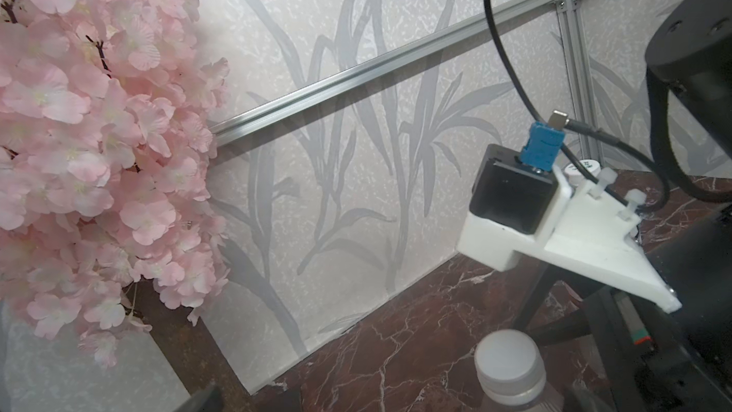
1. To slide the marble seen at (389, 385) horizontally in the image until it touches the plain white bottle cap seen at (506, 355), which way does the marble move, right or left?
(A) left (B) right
B
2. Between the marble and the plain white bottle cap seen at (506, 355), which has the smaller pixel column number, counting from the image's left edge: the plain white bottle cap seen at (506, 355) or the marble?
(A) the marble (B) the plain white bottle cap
A
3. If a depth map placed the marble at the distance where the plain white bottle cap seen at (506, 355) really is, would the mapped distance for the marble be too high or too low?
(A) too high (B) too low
B
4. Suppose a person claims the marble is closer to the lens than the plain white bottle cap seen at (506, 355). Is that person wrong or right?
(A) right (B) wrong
B
